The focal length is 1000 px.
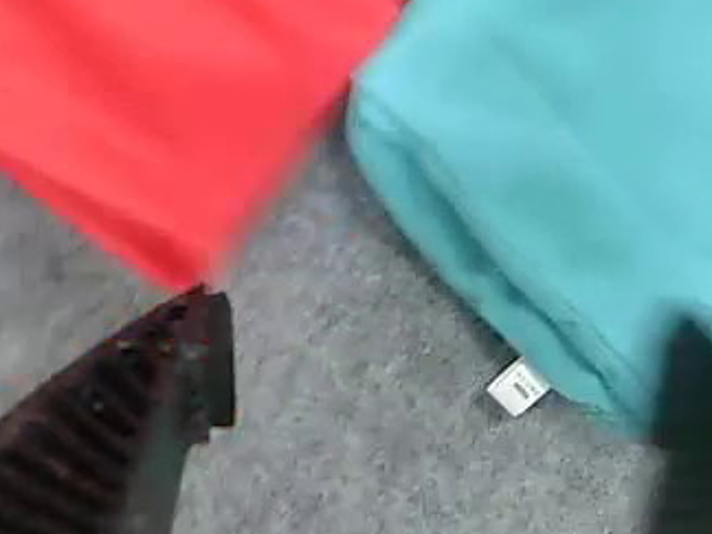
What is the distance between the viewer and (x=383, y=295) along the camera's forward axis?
284mm

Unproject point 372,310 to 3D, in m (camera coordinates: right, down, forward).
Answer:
(0.005, 0.012, 0.285)

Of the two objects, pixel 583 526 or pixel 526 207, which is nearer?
pixel 526 207

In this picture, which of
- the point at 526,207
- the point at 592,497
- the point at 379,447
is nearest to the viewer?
the point at 526,207

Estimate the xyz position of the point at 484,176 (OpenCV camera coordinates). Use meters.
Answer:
(0.032, -0.023, 0.253)

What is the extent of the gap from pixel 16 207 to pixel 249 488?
0.351ft

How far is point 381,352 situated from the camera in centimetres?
29.1

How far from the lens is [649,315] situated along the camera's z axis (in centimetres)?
29.5

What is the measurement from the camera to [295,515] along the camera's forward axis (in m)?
0.297

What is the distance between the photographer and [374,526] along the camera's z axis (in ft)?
1.020

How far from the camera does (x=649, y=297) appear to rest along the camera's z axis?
0.961ft

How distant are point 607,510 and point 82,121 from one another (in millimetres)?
228

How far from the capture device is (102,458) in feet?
0.336

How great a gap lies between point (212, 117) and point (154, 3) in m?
0.029

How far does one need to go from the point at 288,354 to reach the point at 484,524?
9.8cm

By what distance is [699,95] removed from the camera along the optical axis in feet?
0.923

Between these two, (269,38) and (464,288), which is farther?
(464,288)

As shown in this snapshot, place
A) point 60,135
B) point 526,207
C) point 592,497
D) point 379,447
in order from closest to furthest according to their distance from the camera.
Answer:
point 60,135 → point 526,207 → point 379,447 → point 592,497

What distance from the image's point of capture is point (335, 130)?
261 millimetres

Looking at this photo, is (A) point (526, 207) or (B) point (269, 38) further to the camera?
(A) point (526, 207)

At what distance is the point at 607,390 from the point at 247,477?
0.353 feet

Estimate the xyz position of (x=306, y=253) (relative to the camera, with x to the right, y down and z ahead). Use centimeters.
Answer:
(-1.3, -0.4, 27.0)

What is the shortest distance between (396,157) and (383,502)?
11.7cm
